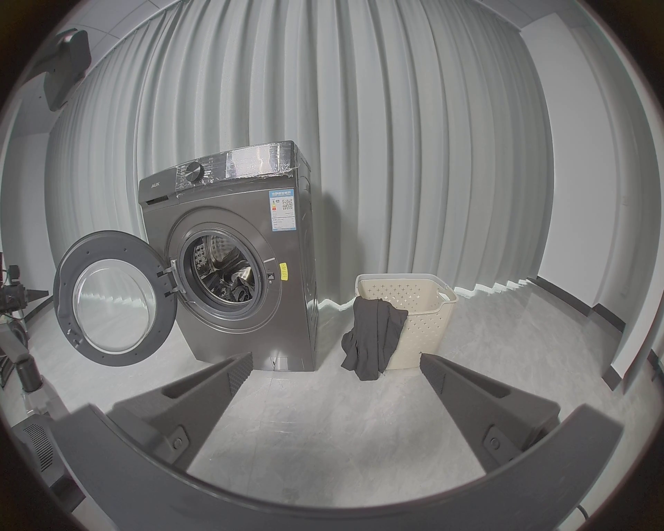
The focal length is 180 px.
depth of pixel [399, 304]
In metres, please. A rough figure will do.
0.85

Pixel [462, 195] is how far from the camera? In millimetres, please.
981

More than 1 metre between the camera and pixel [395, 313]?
no

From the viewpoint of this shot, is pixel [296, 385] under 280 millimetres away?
no

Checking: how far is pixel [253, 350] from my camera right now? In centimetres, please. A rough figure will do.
65

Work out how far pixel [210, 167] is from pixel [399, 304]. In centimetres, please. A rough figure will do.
94

